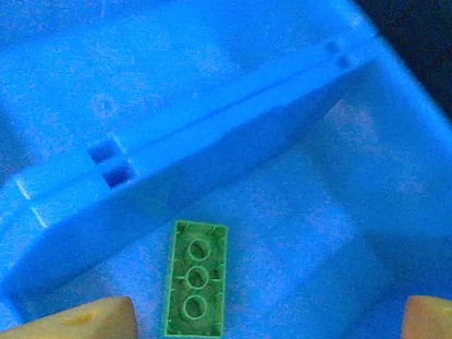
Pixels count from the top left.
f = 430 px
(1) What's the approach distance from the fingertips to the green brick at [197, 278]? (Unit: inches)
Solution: It's 4.8 in.
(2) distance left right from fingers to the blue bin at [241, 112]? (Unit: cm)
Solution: Approximately 1.2 cm left.
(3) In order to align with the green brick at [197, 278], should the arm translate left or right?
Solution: Pretty sure it's left.
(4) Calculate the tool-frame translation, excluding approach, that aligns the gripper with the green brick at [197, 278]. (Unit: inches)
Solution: You'd move 1.6 in left and 3.8 in down.
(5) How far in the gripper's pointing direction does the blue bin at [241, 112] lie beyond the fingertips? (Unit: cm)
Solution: Around 11.2 cm to go.
